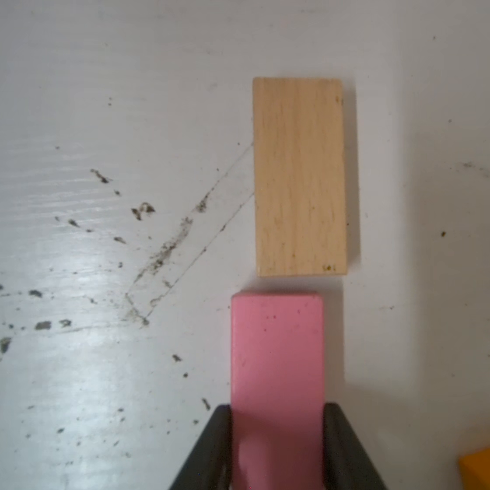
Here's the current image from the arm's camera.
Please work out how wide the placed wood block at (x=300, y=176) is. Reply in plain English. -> The estimated width of the placed wood block at (x=300, y=176) is 29 mm.
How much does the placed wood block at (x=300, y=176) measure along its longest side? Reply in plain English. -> A ruler laid along the placed wood block at (x=300, y=176) would read about 58 mm.
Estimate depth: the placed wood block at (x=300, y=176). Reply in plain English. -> Along the camera's viewing axis, the placed wood block at (x=300, y=176) is 93 mm out.
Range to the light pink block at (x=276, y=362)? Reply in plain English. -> The depth of the light pink block at (x=276, y=362) is 88 mm.
